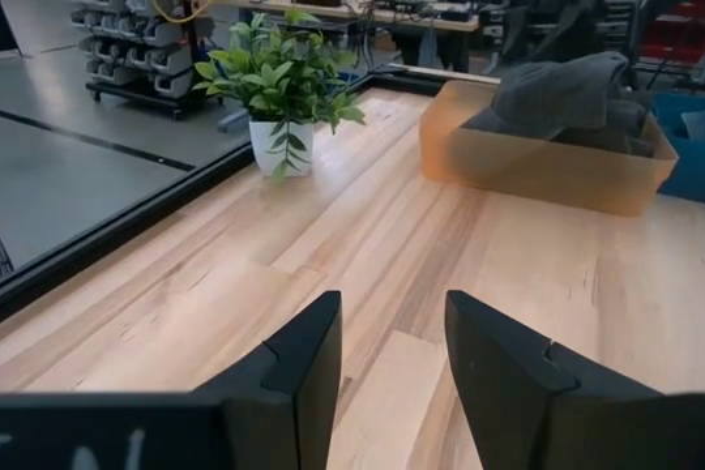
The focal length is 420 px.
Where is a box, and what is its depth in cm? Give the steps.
Position in the image: (590, 178)
Endpoints: (420, 123), (670, 171)
Size in the image = √((670 - 420)² + (171 - 123)²) = 255 px
Actual size ≈ 24.6 cm
Depth = focal length × actual size / size in the image = 420 × 24.6 / 255 = 40.5 cm
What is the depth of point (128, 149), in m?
2.550
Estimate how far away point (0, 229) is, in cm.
186.0
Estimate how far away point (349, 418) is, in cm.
24.6
